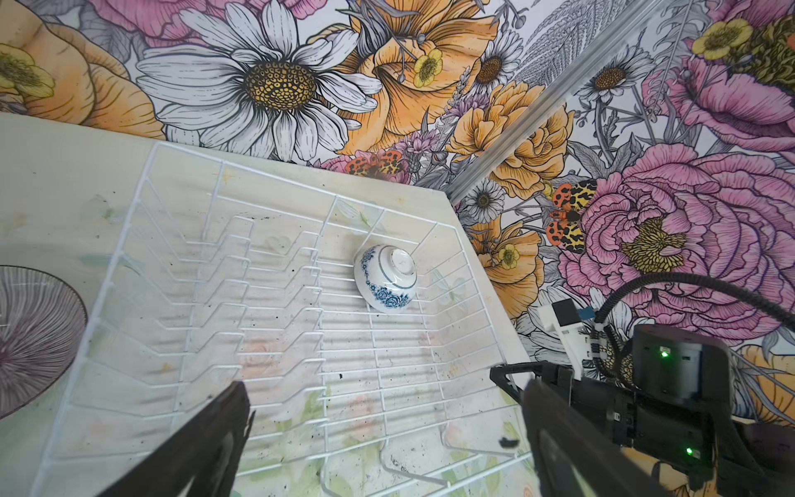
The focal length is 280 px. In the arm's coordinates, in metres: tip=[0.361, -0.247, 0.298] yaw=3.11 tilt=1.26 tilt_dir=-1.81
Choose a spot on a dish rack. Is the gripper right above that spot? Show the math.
Dish rack: at (227, 299)
Going straight down, the gripper lands at: (228, 473)
Error right in the image ≈ -0.057 m
Error up in the image ≈ 0.161 m
Image right, in the arm's axes = (cos(yaw), sin(yaw)) = (cos(3.11), sin(3.11)) = (-1.000, 0.032)
Image up, in the arm's axes = (-sin(yaw), cos(yaw)) = (-0.032, -1.000)
Move = error right × image right + error up × image up = -0.057 × (-1.000, 0.032) + 0.161 × (-0.032, -1.000) = (0.052, -0.163) m
Target = tip + move = (0.361, -0.247) + (0.052, -0.163) = (0.413, -0.410) m
Distance to move = √(0.052² + (-0.163)²) = 0.171 m
Lined up (within 0.02 m)? 0.171 ≥ 0.02, so no
